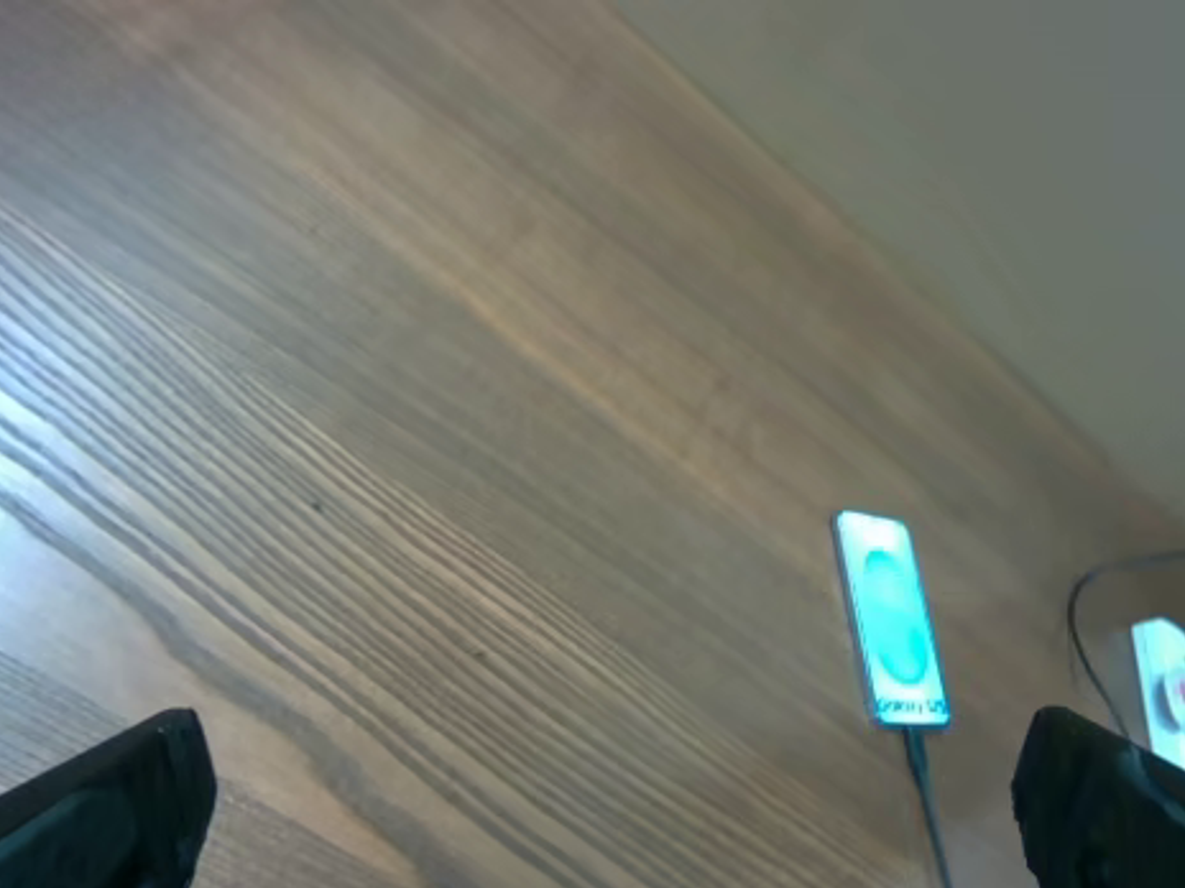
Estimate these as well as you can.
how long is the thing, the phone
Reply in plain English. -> close to 14.2cm
